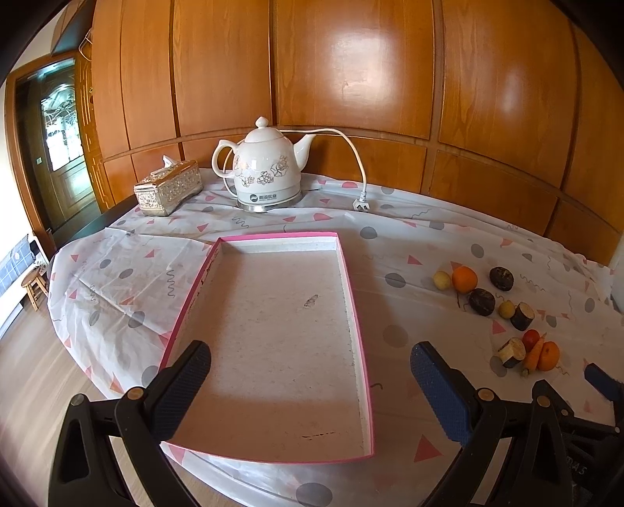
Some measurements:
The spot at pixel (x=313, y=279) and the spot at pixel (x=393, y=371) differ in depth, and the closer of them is the spot at pixel (x=393, y=371).
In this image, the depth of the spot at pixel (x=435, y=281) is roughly 11.7 inches.
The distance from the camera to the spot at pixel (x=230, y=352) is 8.9 inches.
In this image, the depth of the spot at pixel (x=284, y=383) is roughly 8.0 inches.
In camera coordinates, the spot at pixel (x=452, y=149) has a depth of 16.2 inches.
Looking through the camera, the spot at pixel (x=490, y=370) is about 7.8 inches away.
